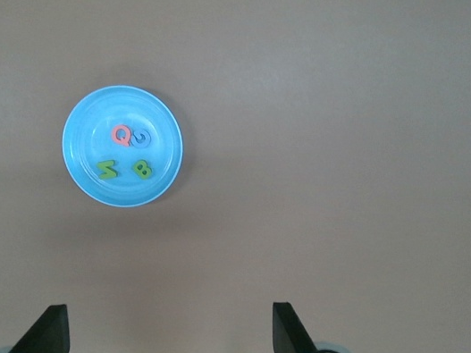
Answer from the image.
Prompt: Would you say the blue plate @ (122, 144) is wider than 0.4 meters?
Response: No

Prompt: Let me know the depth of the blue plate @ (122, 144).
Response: Approximately 0.577 meters

